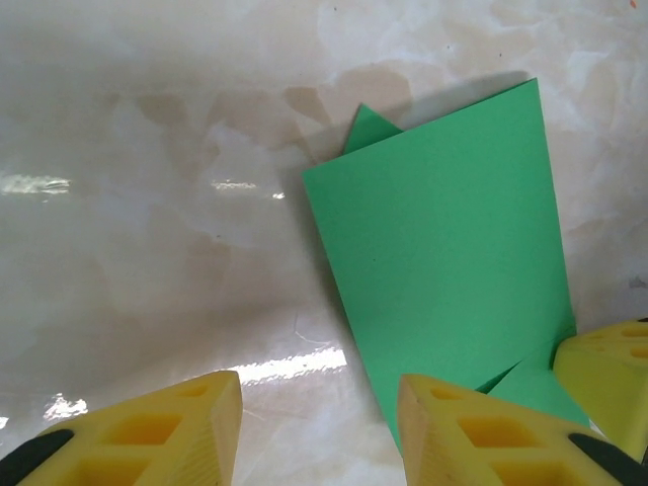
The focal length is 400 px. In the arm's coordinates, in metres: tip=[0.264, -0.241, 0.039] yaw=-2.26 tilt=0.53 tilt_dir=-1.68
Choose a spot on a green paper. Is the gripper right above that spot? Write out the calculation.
Green paper: pixel (437, 217)
Where the gripper would land: (280, 347)
Error right in the image ~ 0.051 m
Error up in the image ~ 0.037 m
Image right, in the arm's axes = (cos(yaw), sin(yaw)) = (cos(-2.26), sin(-2.26)) = (-0.636, -0.772)
Image up, in the arm's axes = (-sin(yaw), cos(yaw)) = (0.772, -0.636)
Move = error right * image right + error up * image up = 0.051 * (-0.636, -0.772) + 0.037 * (0.772, -0.636) = (-0.004, -0.063) m
Target = tip + move = (0.264, -0.241) + (-0.004, -0.063) = (0.260, -0.304) m
Length of the move = sqrt((-0.004)**2 + (-0.063)**2) = 0.063 m
Lined up (within 0.02 m)? 0.063 >= 0.02, so no
